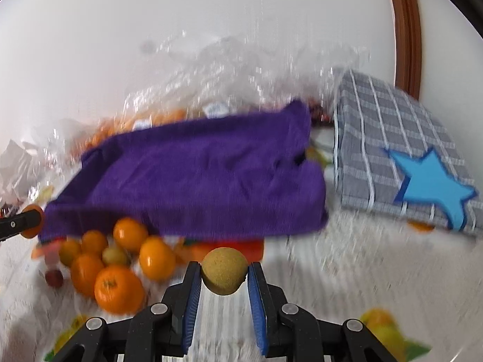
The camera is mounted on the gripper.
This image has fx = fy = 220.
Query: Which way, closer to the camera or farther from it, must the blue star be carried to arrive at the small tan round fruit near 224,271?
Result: closer
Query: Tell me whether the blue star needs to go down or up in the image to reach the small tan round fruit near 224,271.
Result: down
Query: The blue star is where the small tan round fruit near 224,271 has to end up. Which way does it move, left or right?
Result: right
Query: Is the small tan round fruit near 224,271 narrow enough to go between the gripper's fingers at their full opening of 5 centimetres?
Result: yep
